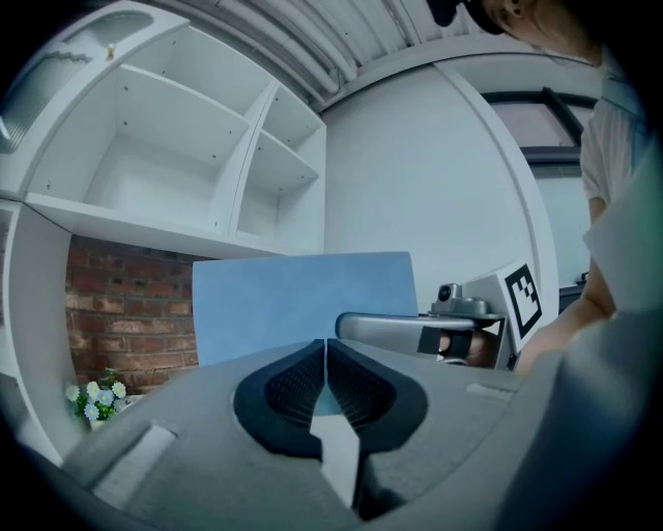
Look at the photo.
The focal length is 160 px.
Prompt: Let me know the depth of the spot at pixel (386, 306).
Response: roughly 12.7 cm

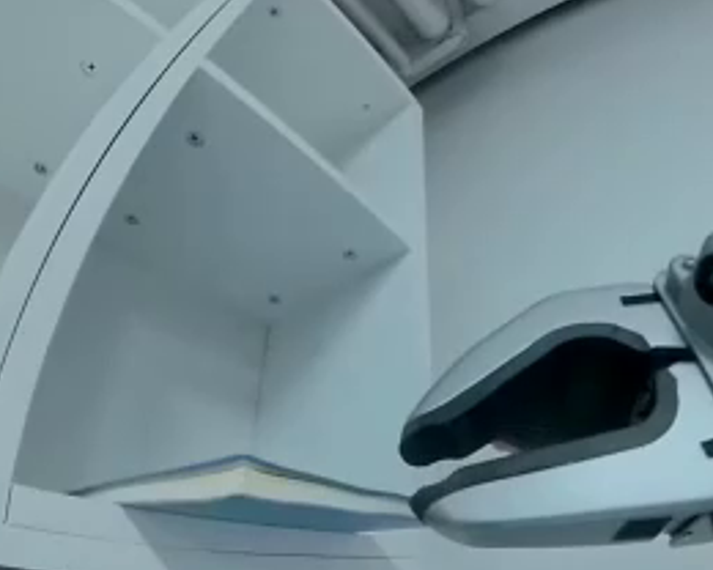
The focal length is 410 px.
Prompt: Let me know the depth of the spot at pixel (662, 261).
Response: roughly 57.9 cm

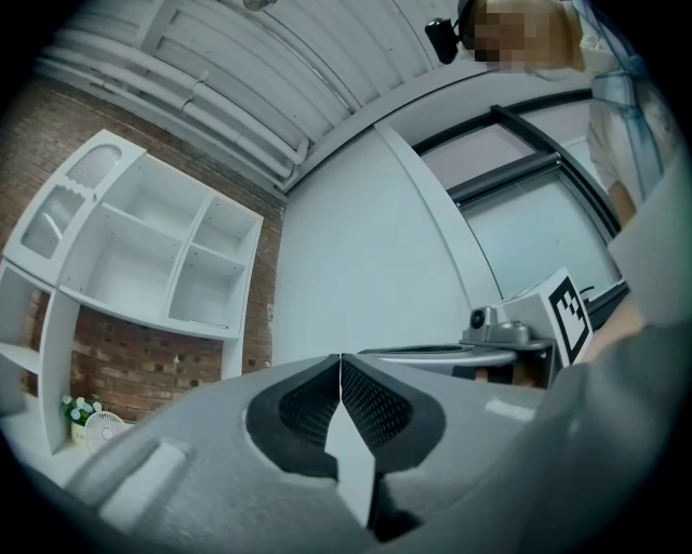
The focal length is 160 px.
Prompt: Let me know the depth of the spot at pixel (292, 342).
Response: roughly 85.8 cm

